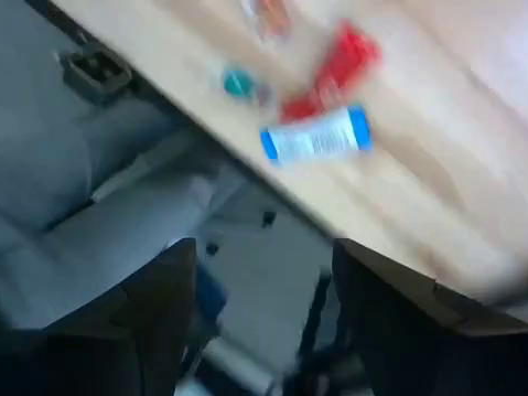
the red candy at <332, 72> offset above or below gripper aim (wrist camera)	Up: 48 millimeters.
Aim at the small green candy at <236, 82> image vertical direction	Up.
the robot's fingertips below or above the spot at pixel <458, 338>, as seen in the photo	Above.
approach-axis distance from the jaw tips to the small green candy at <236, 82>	242 millimeters.
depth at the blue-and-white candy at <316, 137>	320 millimeters.
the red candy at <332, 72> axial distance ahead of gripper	207 millimeters.
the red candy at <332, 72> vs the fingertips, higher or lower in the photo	Higher.
